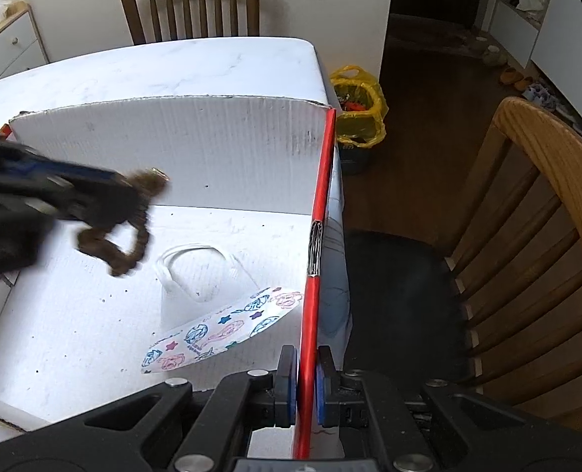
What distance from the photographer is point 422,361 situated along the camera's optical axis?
517mm

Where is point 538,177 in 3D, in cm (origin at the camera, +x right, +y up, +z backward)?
(33.2, 9.0, -42.2)

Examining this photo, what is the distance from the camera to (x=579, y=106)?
1.299 m

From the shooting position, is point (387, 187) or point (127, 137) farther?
point (387, 187)

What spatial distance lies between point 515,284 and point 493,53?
1930mm

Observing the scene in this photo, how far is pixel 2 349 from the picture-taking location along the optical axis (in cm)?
22.9

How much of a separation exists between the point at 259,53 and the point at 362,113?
0.784m

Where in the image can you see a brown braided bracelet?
[119, 238]

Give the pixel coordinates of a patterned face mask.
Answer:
[219, 332]

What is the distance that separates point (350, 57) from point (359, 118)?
0.731ft

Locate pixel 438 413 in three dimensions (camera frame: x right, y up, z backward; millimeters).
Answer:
(32, -38, -71)

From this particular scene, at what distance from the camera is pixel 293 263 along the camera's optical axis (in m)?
0.266

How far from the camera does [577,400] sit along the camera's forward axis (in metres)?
0.694

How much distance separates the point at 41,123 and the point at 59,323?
0.504ft

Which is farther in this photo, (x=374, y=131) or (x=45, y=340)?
(x=374, y=131)

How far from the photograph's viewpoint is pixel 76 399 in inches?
8.23

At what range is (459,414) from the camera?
66mm

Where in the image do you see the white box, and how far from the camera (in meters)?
[229, 153], 0.253 meters

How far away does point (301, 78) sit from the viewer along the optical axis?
1.381 feet
